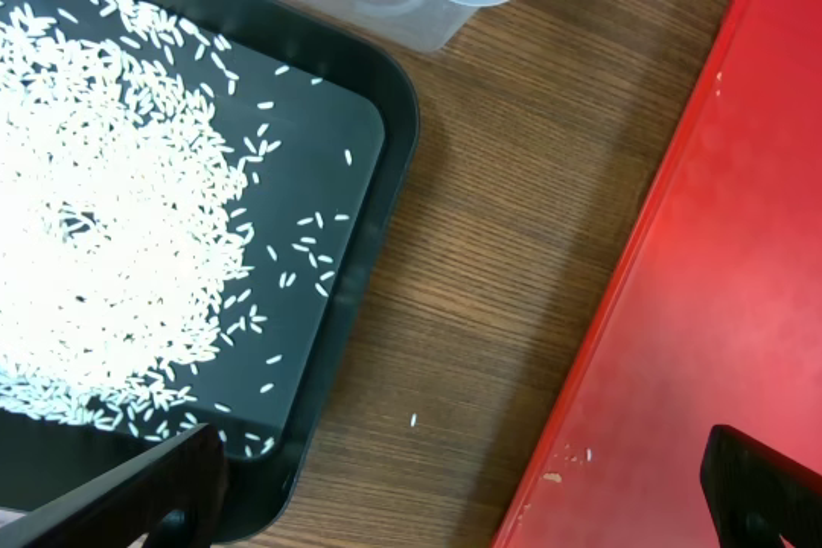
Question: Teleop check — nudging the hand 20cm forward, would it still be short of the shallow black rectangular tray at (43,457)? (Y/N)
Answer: N

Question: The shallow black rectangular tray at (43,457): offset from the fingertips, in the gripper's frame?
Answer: Left by 16.2cm, down by 7.2cm, forward by 6.6cm

